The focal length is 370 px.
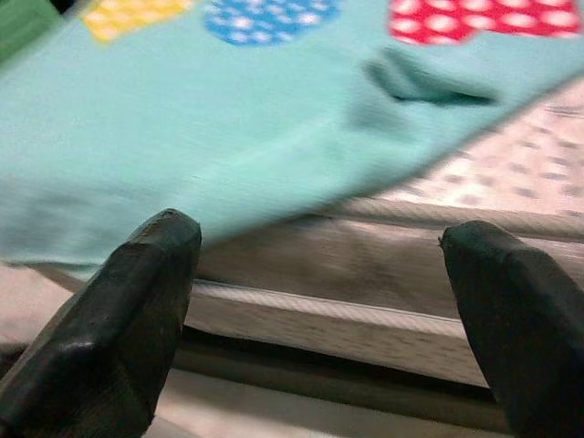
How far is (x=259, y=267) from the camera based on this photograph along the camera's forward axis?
0.758 feet

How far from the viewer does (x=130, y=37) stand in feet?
1.15

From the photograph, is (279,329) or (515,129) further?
(279,329)

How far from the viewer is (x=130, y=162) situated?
0.24 m

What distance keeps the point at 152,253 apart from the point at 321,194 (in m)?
0.14

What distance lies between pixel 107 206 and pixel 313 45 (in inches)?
7.87

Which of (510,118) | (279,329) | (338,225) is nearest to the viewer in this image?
(338,225)

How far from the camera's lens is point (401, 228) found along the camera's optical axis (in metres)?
0.20

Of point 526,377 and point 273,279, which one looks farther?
point 273,279

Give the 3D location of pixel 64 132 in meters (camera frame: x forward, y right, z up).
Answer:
(0.275, -0.172, 0.064)

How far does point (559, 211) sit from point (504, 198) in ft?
0.09

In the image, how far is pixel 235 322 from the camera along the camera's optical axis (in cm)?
31.5

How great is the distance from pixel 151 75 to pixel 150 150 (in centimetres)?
9.4

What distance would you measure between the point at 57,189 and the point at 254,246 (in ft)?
0.47

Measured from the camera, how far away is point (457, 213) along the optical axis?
194mm

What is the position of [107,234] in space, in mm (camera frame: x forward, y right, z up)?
(242, -123, -11)

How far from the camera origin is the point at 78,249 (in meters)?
0.25

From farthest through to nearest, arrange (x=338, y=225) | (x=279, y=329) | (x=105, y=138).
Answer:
(x=279, y=329) → (x=105, y=138) → (x=338, y=225)

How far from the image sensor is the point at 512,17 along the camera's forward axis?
11.35 inches

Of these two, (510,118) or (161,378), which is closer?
(161,378)

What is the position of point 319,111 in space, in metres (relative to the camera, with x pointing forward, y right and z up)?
(0.248, 0.017, 0.071)

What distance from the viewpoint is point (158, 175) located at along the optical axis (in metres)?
0.23

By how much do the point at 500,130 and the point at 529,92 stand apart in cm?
3.7
